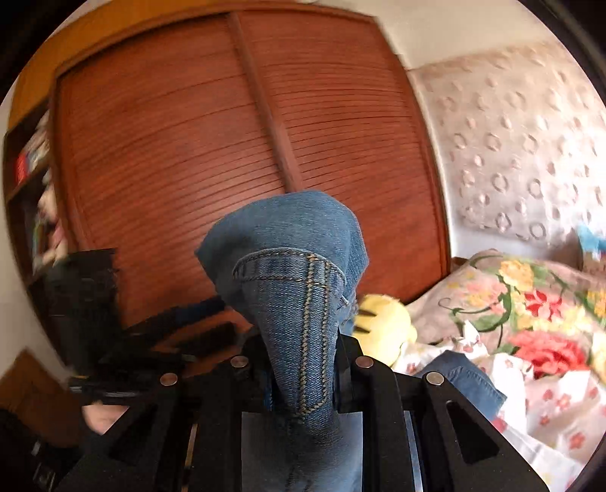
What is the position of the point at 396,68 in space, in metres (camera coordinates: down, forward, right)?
(-0.900, 0.780, 0.447)

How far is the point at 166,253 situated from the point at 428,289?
3.650 feet

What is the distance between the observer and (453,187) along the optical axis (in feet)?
5.615

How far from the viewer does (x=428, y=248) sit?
39.54 inches

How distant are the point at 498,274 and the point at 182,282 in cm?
133.6

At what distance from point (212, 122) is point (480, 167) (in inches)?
73.91

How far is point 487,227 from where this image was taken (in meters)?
1.519

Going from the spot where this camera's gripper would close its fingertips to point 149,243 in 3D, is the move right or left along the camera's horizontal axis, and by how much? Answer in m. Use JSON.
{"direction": "left", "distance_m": 0.423}

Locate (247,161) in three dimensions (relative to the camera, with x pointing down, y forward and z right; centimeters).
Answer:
(-29.2, 64.4, -15.5)

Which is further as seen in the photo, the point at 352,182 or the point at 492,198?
the point at 492,198

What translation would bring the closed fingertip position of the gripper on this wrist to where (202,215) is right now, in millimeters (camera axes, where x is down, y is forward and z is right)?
(-164, 493, -276)

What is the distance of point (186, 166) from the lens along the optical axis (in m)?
0.579

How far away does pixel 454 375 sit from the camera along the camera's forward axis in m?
0.290

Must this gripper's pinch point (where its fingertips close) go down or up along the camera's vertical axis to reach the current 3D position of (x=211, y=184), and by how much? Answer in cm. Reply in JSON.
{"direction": "up", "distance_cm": 25.1}

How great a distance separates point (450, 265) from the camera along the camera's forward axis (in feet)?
3.619

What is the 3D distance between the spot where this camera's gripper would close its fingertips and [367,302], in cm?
67.9

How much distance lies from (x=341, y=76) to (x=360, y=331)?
35.75 inches

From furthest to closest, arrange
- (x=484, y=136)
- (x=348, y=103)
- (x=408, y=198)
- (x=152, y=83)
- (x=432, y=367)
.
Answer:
(x=484, y=136) > (x=408, y=198) > (x=348, y=103) > (x=152, y=83) > (x=432, y=367)

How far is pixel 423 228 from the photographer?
0.971 m

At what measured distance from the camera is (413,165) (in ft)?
2.927

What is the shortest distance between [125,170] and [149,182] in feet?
0.295

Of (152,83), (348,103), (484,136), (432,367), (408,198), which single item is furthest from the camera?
(484,136)

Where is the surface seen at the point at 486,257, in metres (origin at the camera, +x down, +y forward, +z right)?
(-0.022, 1.085, 1.081)

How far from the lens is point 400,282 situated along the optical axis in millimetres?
961

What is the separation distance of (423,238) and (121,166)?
1174 millimetres

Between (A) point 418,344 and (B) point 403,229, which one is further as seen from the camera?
(B) point 403,229
